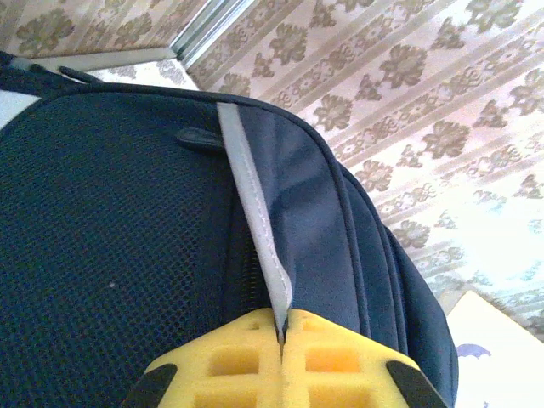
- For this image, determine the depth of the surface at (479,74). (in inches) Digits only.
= 19.5
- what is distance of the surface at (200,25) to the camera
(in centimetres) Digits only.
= 58.1
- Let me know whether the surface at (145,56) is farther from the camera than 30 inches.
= Nope.
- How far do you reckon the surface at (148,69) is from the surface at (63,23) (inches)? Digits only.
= 5.6
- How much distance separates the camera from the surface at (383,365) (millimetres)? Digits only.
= 61
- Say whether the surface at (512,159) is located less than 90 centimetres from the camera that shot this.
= Yep.
